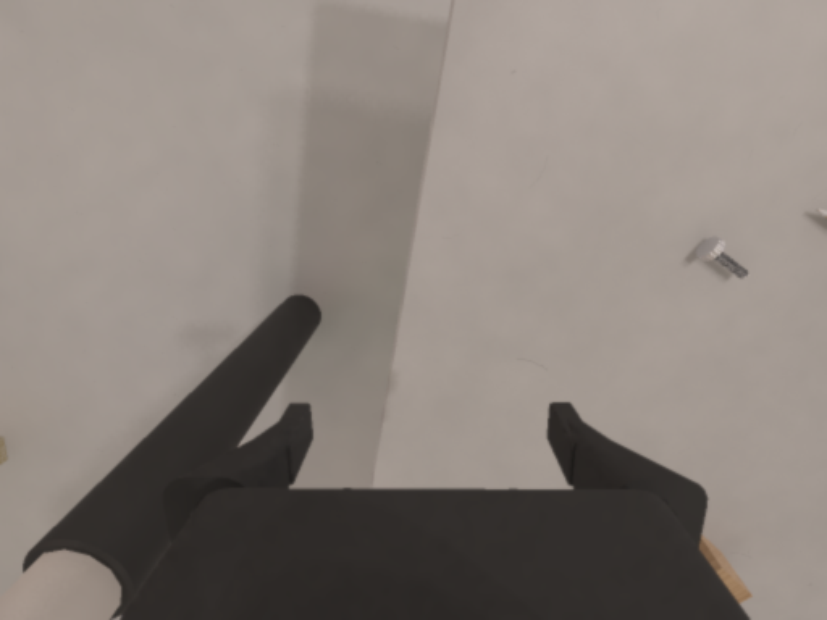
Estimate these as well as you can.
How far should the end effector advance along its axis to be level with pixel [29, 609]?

0.095 metres.

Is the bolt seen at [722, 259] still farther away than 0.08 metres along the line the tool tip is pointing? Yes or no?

Yes.

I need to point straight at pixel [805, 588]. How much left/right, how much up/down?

0.296 metres to the right, 0.232 metres down.

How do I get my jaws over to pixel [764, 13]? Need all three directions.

0.168 metres to the right, 0.155 metres up, 0.134 metres forward.

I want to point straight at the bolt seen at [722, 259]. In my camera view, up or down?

Up.

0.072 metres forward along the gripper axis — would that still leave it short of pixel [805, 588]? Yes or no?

Yes.

